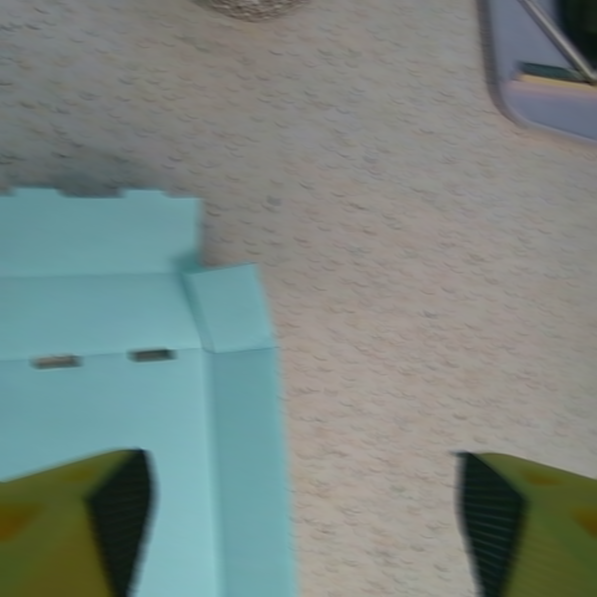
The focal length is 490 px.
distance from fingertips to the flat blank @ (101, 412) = 17 centimetres
